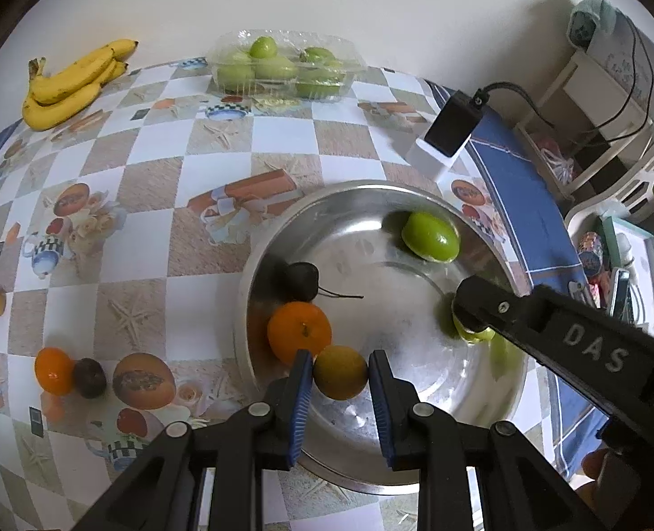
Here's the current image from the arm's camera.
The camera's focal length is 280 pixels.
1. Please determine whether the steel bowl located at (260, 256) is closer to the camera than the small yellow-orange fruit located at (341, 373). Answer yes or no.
no
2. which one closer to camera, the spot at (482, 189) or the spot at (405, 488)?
Pretty sure it's the spot at (405, 488).
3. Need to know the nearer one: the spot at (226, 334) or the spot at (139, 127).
The closer one is the spot at (226, 334).
